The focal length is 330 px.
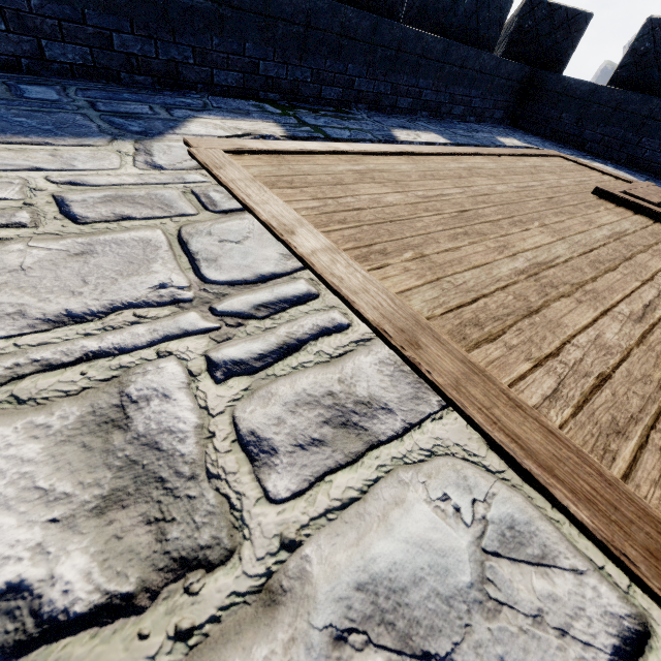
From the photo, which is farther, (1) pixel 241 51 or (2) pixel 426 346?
(1) pixel 241 51

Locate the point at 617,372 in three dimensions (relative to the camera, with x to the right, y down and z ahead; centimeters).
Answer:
(115, 17, 133)

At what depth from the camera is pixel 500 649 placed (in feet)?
2.00

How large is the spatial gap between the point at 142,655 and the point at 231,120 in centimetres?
353

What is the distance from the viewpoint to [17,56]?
2748 millimetres

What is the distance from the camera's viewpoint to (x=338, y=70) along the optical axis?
4.39 meters

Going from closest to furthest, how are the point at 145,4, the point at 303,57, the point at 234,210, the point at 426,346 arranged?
1. the point at 426,346
2. the point at 234,210
3. the point at 145,4
4. the point at 303,57

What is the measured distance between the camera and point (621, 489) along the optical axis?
2.88ft

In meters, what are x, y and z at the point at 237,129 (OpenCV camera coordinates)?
(-0.80, -1.71, 2.82)

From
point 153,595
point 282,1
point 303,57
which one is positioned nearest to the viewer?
point 153,595

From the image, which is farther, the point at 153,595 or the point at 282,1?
the point at 282,1

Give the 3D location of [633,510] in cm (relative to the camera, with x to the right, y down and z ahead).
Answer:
(77, 46, 84)

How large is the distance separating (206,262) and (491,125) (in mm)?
7709

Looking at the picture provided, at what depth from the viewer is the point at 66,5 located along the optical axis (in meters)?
2.73

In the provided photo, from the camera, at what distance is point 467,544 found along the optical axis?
733mm

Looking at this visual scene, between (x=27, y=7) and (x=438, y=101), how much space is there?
217 inches

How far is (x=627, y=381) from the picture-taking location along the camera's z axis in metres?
1.29

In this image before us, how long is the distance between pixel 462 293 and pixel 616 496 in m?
0.92

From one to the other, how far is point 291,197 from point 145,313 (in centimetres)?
125

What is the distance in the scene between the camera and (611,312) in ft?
5.59

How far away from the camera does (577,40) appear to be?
6.60 m

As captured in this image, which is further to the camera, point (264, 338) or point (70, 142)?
point (70, 142)

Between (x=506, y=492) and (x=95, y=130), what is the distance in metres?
2.92
